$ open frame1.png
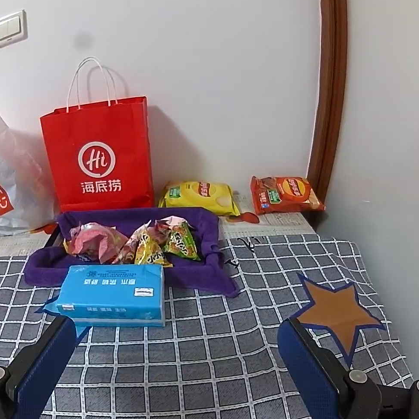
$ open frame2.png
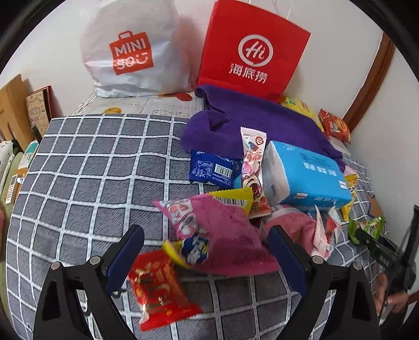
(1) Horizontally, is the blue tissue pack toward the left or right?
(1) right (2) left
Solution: 1
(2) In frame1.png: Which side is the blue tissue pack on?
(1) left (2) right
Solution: 1
